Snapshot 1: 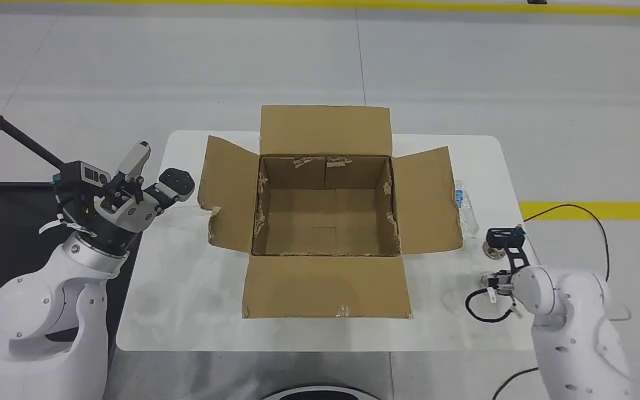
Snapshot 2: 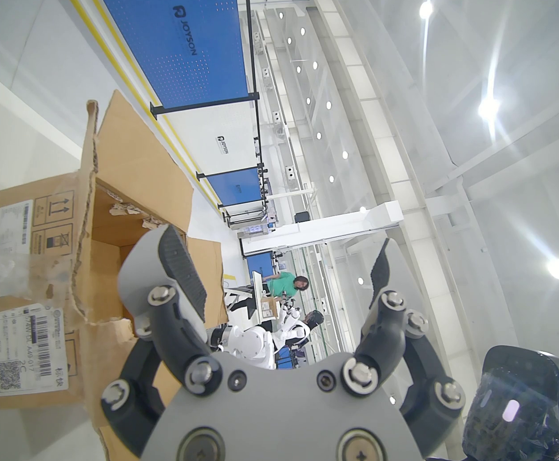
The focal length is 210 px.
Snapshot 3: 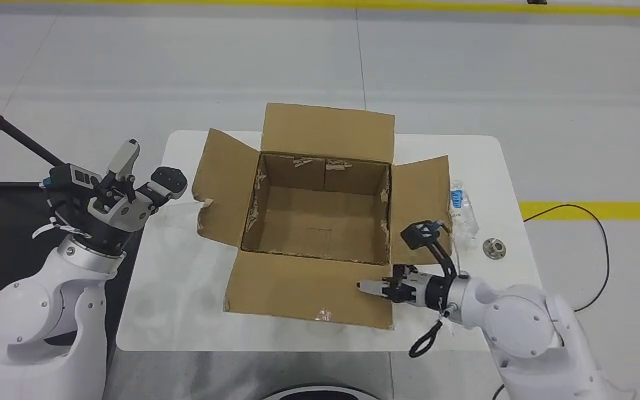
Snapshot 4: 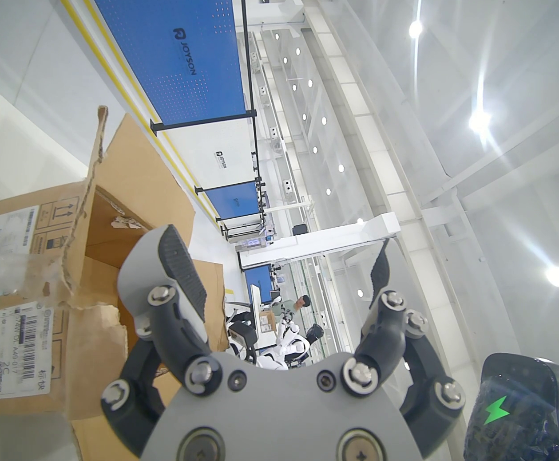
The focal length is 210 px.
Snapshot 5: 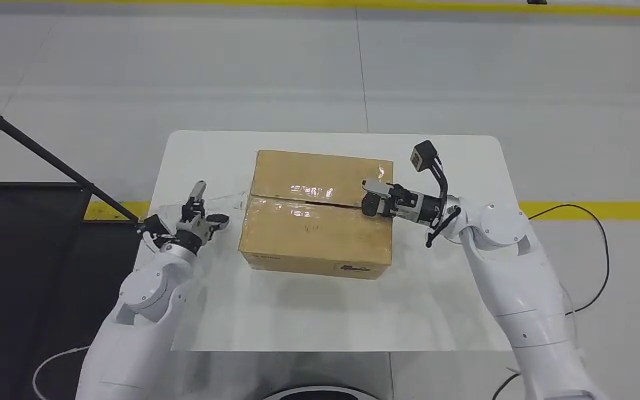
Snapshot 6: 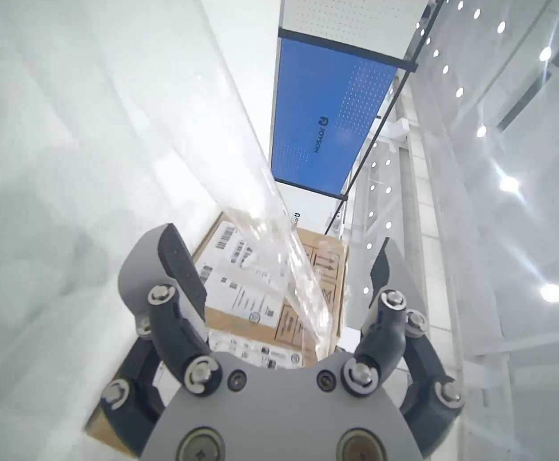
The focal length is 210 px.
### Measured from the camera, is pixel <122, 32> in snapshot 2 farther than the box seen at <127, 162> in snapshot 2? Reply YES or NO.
YES

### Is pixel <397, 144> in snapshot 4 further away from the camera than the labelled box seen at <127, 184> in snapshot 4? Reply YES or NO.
YES

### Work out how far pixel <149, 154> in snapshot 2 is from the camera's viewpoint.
0.35 meters

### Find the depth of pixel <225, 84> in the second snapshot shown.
2.12 meters

